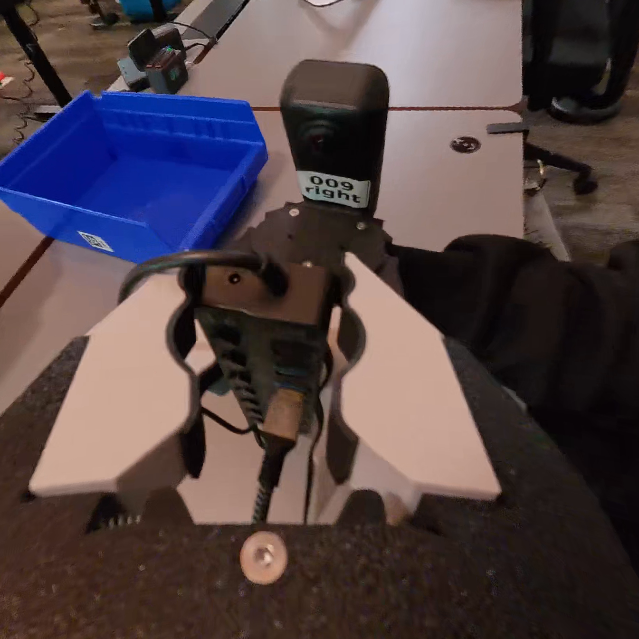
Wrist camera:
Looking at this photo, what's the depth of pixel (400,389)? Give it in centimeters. 8.4 cm
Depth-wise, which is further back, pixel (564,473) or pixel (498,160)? pixel (498,160)
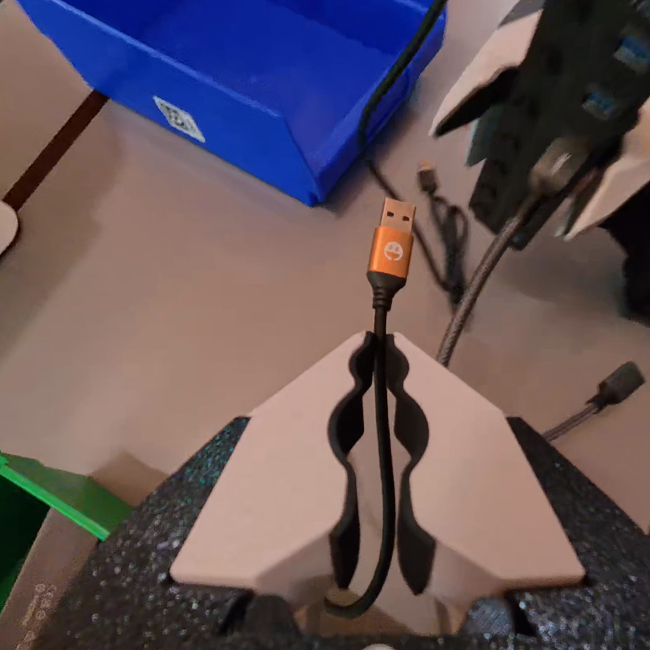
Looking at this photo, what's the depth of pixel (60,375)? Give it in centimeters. 36.5 cm
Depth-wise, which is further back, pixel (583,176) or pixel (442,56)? pixel (442,56)
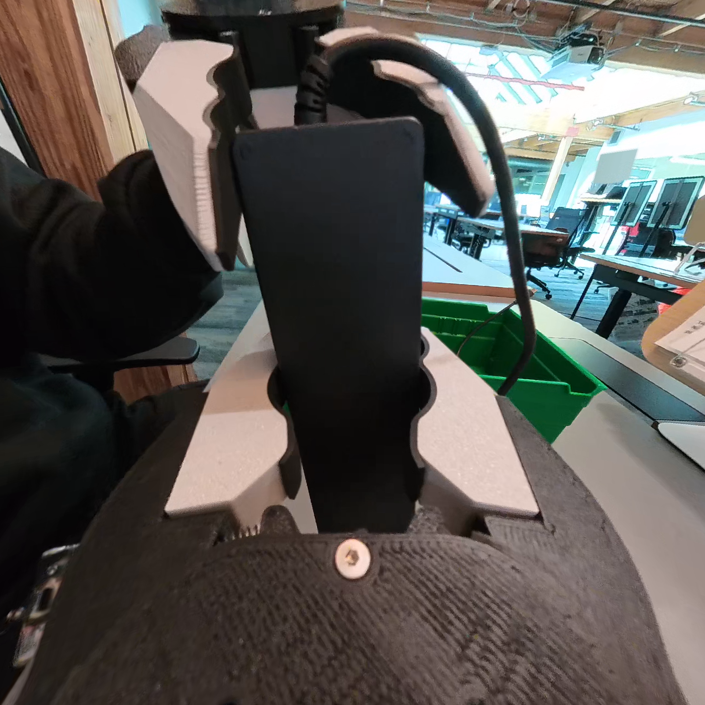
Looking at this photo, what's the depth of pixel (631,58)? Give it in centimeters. 416.5 cm
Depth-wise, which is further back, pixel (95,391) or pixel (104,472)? pixel (95,391)
